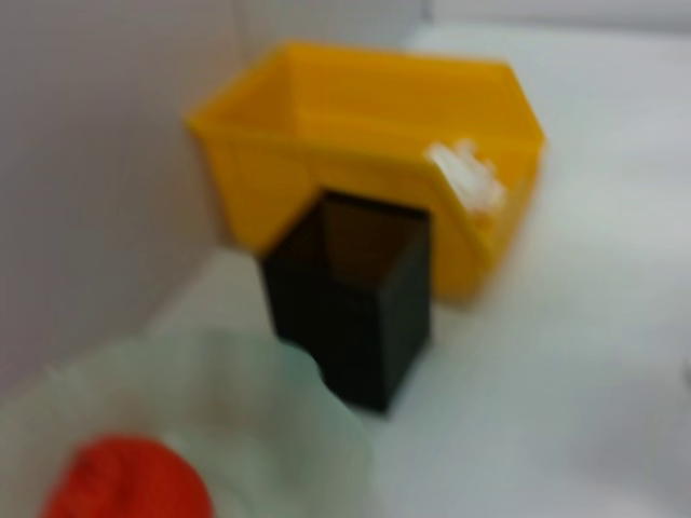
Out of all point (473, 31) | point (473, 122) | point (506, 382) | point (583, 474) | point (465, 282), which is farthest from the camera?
point (473, 31)

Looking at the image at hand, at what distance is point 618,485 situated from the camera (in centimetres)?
36.0

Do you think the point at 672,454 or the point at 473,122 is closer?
the point at 672,454

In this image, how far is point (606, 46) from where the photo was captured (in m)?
0.829

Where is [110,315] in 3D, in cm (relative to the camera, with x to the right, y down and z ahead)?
(-16.5, 4.0, 48.2)

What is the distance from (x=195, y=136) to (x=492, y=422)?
0.313 m

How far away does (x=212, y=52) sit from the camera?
0.532m

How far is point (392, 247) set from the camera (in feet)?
1.482

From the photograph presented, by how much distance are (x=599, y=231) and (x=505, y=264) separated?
0.086m

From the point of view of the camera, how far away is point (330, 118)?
629 millimetres

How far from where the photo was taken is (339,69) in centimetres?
60.6

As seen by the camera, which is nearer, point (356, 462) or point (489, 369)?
point (356, 462)

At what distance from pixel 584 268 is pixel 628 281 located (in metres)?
0.032

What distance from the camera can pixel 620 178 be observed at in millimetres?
596

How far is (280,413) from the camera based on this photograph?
1.355 feet

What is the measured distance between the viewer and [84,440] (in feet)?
1.340

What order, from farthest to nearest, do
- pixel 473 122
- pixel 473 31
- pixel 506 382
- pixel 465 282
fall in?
pixel 473 31
pixel 473 122
pixel 465 282
pixel 506 382

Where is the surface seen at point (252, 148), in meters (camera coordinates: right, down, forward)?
(-0.065, -0.086, 0.500)

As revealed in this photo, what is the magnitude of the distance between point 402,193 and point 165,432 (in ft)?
0.741

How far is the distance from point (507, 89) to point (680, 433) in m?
0.307

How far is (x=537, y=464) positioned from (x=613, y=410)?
63 millimetres

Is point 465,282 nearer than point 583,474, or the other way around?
point 583,474

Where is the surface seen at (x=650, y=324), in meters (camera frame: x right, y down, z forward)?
(0.212, 0.043, 0.450)
